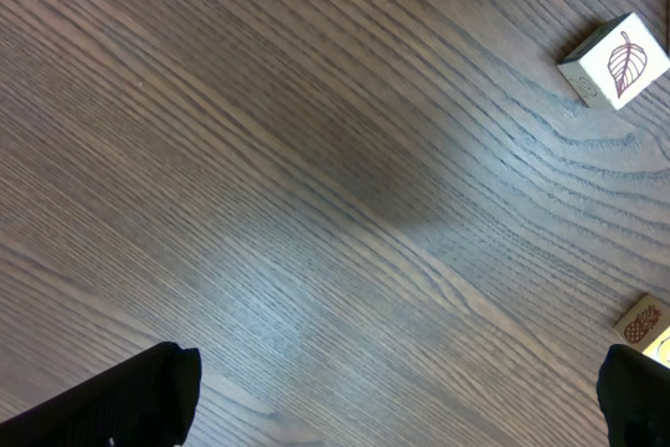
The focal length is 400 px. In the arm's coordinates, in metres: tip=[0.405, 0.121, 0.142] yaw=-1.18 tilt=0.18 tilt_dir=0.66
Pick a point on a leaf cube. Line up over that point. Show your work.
Leaf cube: at (618, 62)
Going straight down, the gripper lands at: (394, 213)
Offset right in the picture: about 0.099 m
Offset up in the picture: about 0.080 m
Picture right, in the arm's axes = (cos(yaw), sin(yaw)) = (cos(-1.18), sin(-1.18)) = (0.381, -0.925)
Picture up, in the arm's axes = (-sin(yaw), cos(yaw)) = (0.925, 0.381)
Move = offset right * picture right + offset up * picture up = 0.099 * (0.381, -0.925) + 0.080 * (0.925, 0.381) = (0.112, -0.061) m
Goal = tip + move = (0.405, 0.121) + (0.112, -0.061) = (0.517, 0.060) m
Distance to move = sqrt(0.112^2 + (-0.061)^2) = 0.128 m
Lined up before moving (within 0.02 m)? 0.128 >= 0.02, so no
